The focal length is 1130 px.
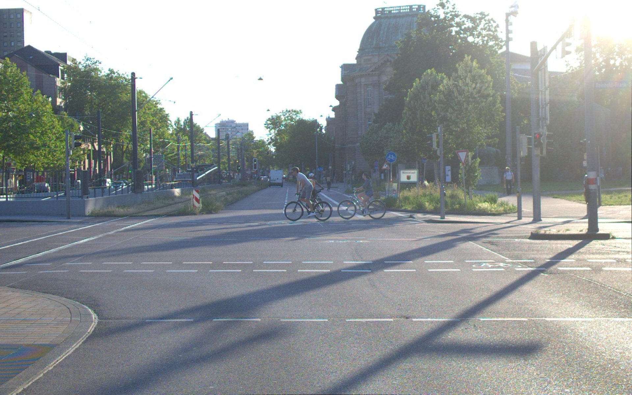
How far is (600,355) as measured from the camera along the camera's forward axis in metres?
9.72

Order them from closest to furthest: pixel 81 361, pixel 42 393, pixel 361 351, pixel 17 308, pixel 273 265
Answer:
1. pixel 42 393
2. pixel 81 361
3. pixel 361 351
4. pixel 17 308
5. pixel 273 265

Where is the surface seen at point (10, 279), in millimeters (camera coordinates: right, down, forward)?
(-4599, 1300, 17083)

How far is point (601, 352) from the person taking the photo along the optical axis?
990 cm

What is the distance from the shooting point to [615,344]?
10.3 metres

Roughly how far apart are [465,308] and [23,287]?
21.1ft

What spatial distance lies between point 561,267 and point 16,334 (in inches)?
417

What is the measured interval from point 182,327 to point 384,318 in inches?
87.9

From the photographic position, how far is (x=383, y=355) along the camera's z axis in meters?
9.72

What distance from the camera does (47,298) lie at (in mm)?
14154

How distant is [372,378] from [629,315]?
5038 millimetres

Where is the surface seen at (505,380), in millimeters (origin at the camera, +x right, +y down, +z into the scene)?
(1450, 1403, 8532)

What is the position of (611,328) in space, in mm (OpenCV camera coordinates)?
(3035, 1365, 11503)

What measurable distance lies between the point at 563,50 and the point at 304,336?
27357 mm

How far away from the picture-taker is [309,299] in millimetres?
14086

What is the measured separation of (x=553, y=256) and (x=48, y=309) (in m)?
11.2

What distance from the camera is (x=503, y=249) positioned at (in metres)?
23.3

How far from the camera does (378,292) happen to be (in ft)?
49.4

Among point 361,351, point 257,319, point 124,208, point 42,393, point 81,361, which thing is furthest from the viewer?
point 124,208

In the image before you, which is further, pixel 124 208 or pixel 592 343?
pixel 124 208

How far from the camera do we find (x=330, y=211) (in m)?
40.4

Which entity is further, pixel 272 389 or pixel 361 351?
pixel 361 351
